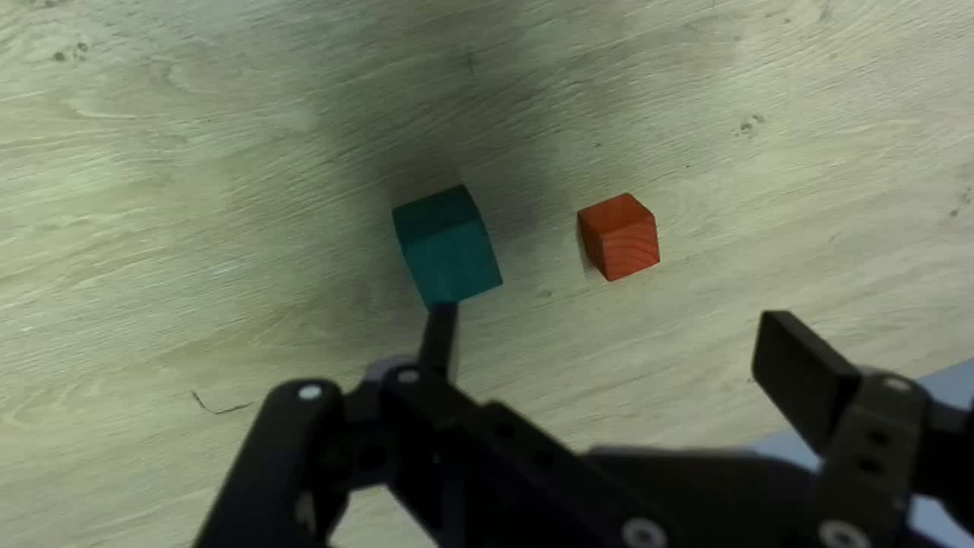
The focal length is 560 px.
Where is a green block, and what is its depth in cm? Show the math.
Position in the image: (454, 254)
Edges: (427, 195), (465, 299)
Apparent size = sqrt((465 - 427)^2 + (299 - 195)^2) = 111 px
Physical size ≈ 6.8 cm
Distance from the camera = focal length * physical size / apparent size = 560 * 6.8 / 111 = 34.3 cm
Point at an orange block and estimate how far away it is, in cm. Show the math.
Position in the image: (625, 240)
Edges: (605, 200), (634, 273)
Apparent size = sqrt((634 - 605)^2 + (273 - 200)^2) = 79 px
Physical size ≈ 5.3 cm
Distance from the camera = focal length * physical size / apparent size = 560 * 5.3 / 79 = 37.6 cm
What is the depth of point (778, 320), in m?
0.148
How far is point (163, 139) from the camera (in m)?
0.294
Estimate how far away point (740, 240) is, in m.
0.440
